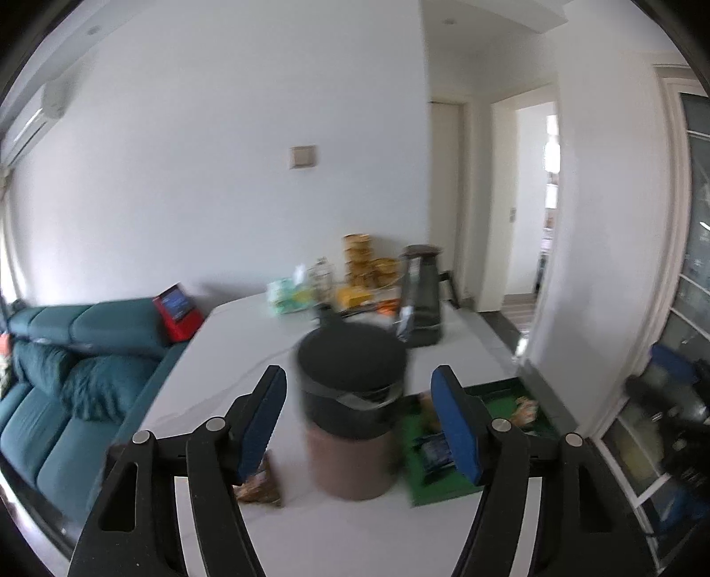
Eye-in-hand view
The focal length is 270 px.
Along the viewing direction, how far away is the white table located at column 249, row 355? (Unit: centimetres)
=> 63.8cm.
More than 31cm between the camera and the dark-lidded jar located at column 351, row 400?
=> No.
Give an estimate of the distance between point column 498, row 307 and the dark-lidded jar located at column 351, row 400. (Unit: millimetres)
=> 2647mm.
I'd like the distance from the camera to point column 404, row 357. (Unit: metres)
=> 0.261m.
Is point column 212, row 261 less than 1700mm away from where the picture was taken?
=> Yes.
